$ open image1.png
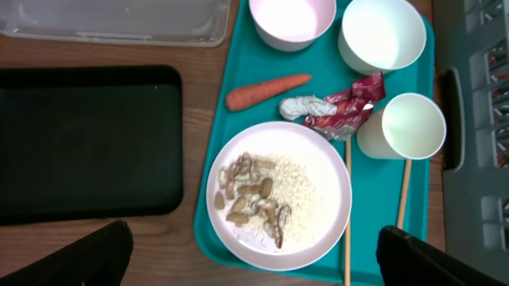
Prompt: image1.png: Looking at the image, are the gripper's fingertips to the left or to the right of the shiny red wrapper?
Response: Left.

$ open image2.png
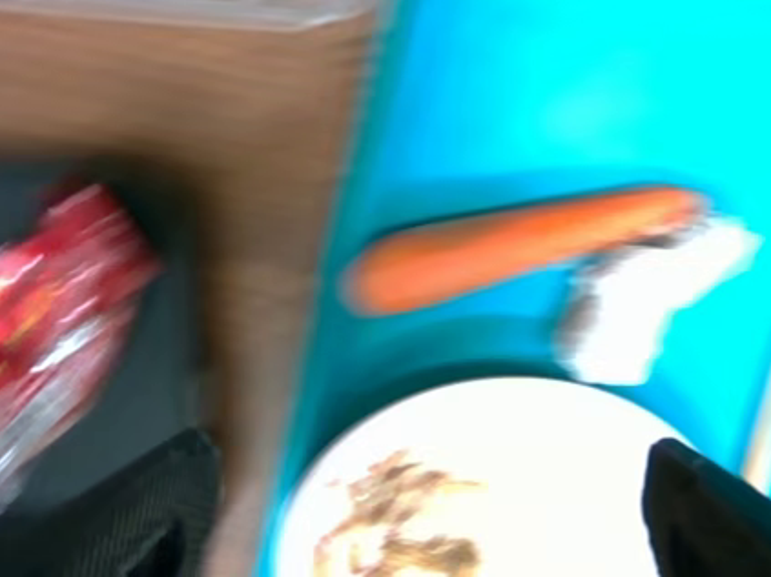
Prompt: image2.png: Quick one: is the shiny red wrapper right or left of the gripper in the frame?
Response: Left.

